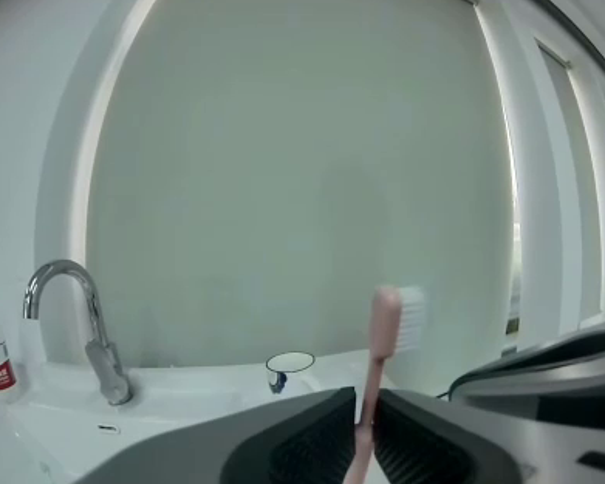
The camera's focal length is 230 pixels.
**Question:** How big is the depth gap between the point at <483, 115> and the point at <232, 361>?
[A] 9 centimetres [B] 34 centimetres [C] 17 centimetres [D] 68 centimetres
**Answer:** C

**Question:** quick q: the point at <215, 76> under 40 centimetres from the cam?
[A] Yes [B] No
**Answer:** B

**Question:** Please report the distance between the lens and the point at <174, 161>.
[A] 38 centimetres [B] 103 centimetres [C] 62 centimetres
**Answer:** C

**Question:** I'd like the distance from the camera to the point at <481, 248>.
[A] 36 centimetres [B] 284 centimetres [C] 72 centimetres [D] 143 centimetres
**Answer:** C

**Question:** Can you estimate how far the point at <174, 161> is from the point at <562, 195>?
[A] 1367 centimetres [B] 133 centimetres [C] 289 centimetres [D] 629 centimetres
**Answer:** B

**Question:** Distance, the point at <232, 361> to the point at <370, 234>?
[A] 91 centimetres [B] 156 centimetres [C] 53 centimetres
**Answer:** C

